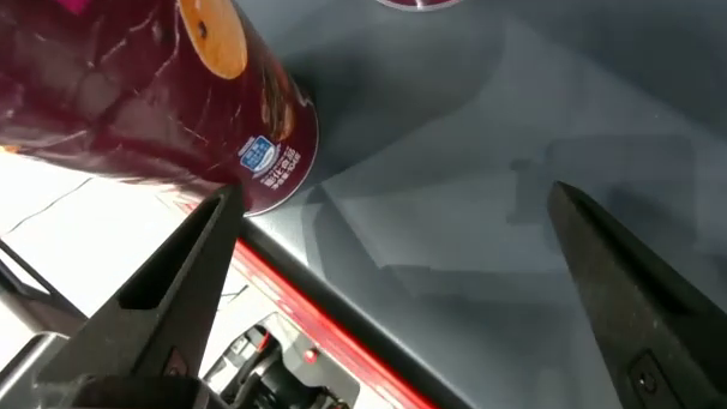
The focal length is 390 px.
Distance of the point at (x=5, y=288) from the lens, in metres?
The point at (x=5, y=288) is at a depth of 0.314 m.
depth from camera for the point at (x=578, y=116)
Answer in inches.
The point at (x=578, y=116) appears at a camera distance of 6.0 in.
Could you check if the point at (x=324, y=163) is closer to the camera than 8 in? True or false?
True
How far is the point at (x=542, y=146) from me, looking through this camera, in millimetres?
Seen from the camera, the point at (x=542, y=146) lies at a depth of 151 mm.
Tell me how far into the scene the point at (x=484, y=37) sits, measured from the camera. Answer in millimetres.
The point at (x=484, y=37) appears at a camera distance of 161 mm.
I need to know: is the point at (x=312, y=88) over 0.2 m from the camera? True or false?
False
